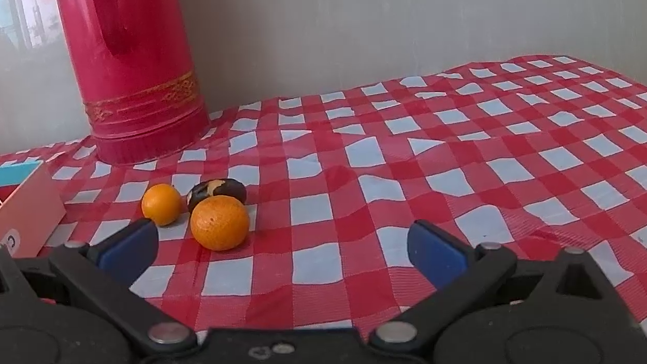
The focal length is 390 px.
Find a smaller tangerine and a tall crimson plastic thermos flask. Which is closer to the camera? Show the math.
Smaller tangerine: pixel (162, 204), depth ≈ 28.3 cm
Tall crimson plastic thermos flask: pixel (126, 24), depth ≈ 36.1 cm
Comparison: 28.3 < 36.1
Closer to the camera: smaller tangerine
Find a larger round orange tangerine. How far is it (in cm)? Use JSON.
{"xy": [219, 222], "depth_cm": 24.0}
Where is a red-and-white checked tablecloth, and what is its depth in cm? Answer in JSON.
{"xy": [474, 154], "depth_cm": 30.3}
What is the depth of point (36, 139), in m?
0.570
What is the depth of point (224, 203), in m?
0.249
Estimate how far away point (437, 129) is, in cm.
36.3
